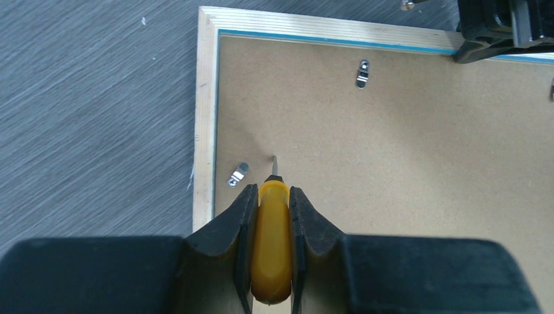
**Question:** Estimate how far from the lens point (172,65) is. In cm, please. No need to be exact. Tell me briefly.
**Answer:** About 22 cm from the camera.

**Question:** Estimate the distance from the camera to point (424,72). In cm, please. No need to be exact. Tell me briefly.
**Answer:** Estimated at 24 cm.

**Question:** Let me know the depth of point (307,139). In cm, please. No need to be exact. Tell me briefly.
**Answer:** 23 cm from the camera.

